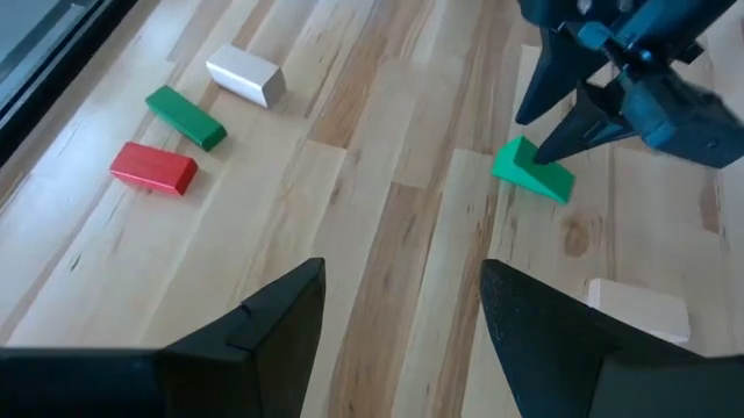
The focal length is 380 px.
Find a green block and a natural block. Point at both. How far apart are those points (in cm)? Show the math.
Green block: pixel (534, 171), depth ≈ 30.2 cm
Natural block: pixel (245, 76), depth ≈ 32.4 cm
Difference in the image plane ≈ 25.4 cm
Depth difference = 32.4 - 30.2 = 2.2 cm
Distance = √(difference in the image plane² + depth difference²) = √(25.4² + 2.2²) = 25.5 cm
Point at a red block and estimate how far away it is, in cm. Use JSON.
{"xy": [154, 168], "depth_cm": 30.2}
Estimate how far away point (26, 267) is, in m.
0.28
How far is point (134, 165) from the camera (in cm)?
30.3
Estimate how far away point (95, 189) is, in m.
0.31
